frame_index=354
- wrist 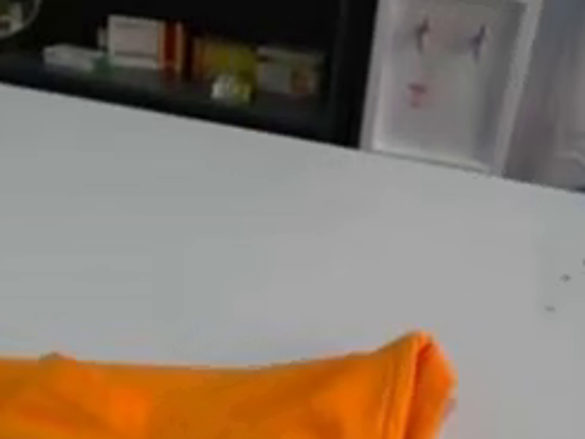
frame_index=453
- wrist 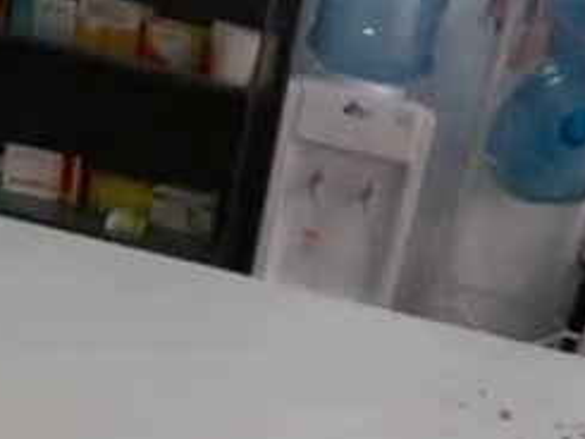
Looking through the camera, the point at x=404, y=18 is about 158.0 centimetres away.
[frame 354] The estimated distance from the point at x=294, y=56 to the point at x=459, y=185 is 132.0 centimetres.
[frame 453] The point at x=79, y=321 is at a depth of 52.5 centimetres.
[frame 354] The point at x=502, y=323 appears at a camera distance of 44.2 centimetres.
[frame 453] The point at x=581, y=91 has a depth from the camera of 152.1 centimetres.
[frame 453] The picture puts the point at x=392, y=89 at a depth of 163.8 centimetres.
